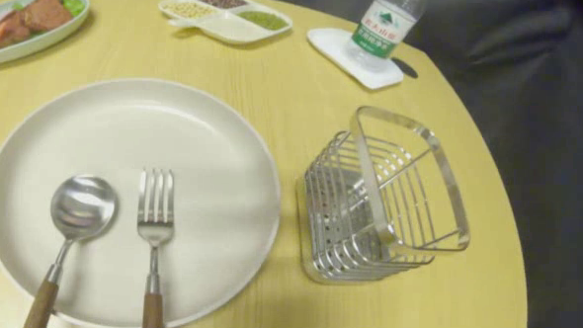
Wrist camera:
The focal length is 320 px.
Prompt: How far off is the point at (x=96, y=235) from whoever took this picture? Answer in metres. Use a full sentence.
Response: From where the picture was taken, the point at (x=96, y=235) is about 0.180 m away.

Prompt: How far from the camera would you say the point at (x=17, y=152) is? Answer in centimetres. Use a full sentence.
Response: The range from the camera to the point at (x=17, y=152) is 17.6 cm.

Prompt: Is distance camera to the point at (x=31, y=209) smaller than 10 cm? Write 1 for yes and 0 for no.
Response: 0

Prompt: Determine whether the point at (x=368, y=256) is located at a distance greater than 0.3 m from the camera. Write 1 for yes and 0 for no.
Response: 0

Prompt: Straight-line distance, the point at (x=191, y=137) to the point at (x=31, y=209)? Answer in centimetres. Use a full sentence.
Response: distance from the point at (x=191, y=137) to the point at (x=31, y=209) is roughly 14.3 cm

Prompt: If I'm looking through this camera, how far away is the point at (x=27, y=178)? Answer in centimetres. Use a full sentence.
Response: From the viewpoint of this photo, the point at (x=27, y=178) is 17.8 cm away.

